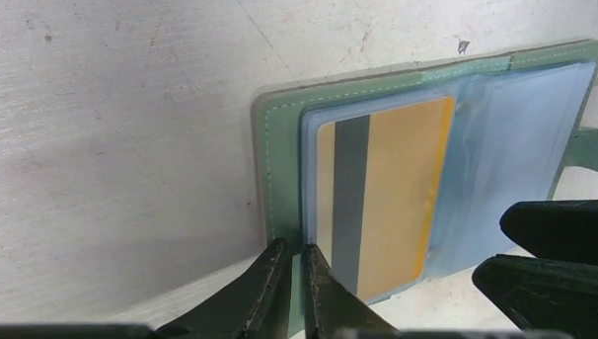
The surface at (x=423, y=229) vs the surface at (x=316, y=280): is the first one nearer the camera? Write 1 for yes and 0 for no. 0
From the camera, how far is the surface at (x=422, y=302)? 21.8 centimetres.
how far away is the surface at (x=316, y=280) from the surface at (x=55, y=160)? Just about 7.2 centimetres.
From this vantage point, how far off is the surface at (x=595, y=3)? 17.3 centimetres or so.
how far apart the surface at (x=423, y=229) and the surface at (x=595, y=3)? roughly 11.5 centimetres
